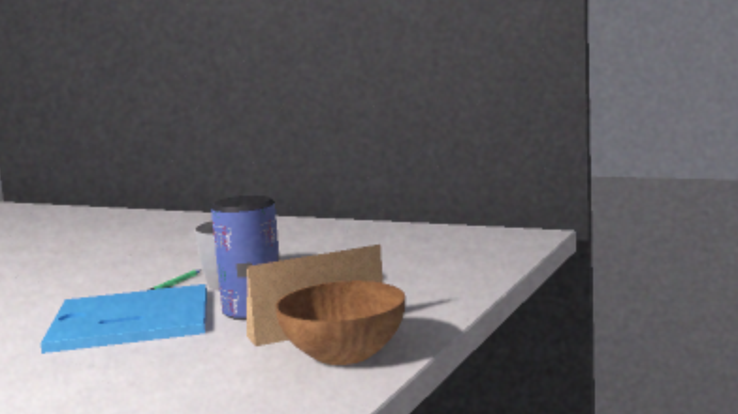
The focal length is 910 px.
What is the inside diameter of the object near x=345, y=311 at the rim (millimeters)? 115
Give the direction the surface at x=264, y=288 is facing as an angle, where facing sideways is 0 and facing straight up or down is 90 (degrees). 0
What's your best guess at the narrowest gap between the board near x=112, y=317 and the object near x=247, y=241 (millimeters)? 17
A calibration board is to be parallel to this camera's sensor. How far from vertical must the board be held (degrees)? 12
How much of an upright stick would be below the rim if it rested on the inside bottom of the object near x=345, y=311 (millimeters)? 45
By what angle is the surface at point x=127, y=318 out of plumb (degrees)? 90
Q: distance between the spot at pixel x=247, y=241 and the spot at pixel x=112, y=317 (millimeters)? 168
